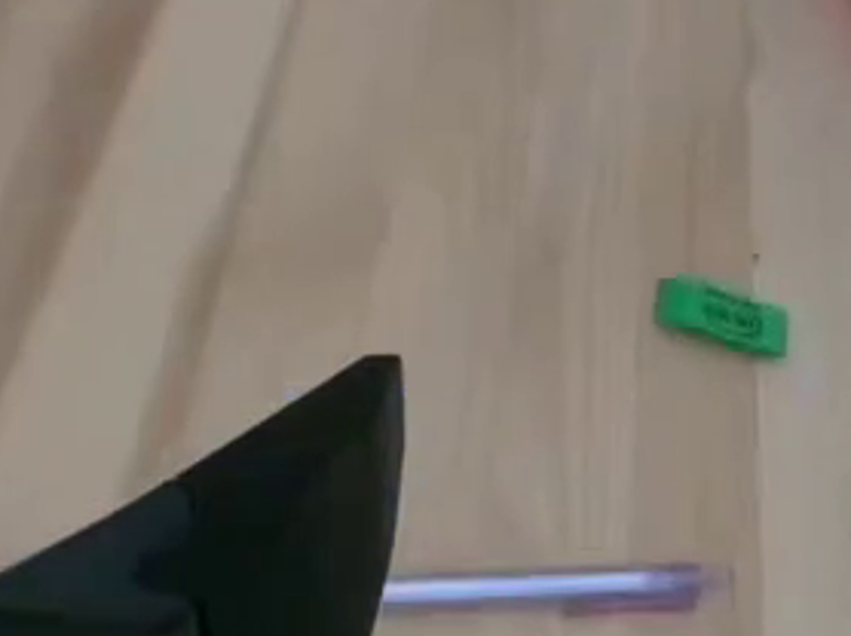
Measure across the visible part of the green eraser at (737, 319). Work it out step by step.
Real size ≈ 4.9 cm
Opposite edges: (659, 294), (784, 334)
Apparent size = √((784 − 659)² + (334 − 294)²) = 131 px
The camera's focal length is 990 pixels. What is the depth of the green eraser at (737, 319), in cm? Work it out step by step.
Distance = focal length × real size ÷ apparent size = 990 × 4.9 ÷ 131 = 37.0 cm
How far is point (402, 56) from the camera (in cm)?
37.7
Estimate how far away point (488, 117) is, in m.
0.375
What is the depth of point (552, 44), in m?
0.405
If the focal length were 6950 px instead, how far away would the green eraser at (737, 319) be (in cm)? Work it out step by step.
Distance = focal length × real size ÷ apparent size = 6950 × 4.9 ÷ 131 = 260.0 cm
